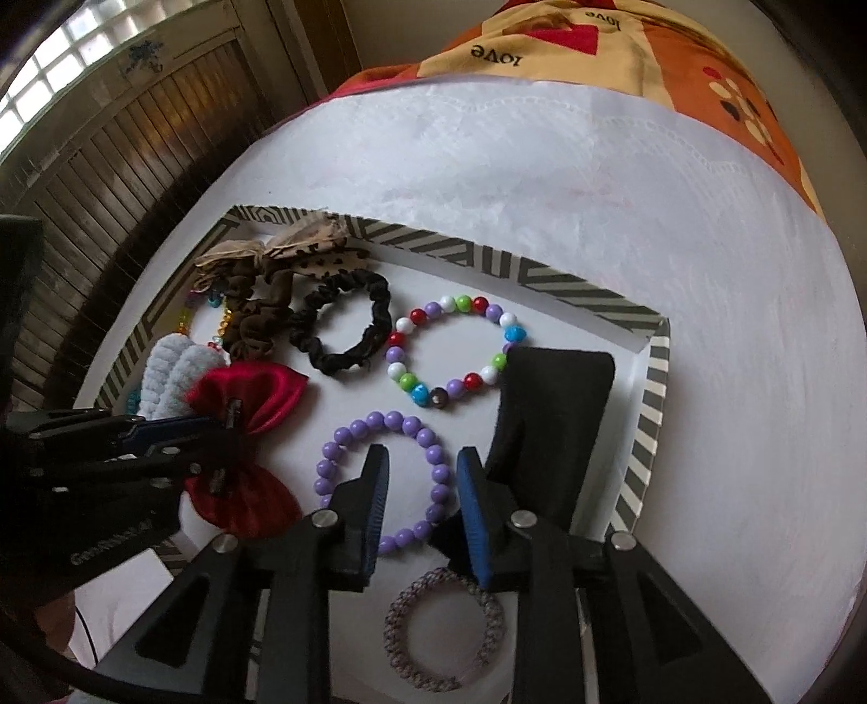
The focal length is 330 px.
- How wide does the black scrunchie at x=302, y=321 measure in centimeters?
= 6.1
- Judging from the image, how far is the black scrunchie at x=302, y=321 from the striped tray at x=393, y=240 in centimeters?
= 7.3
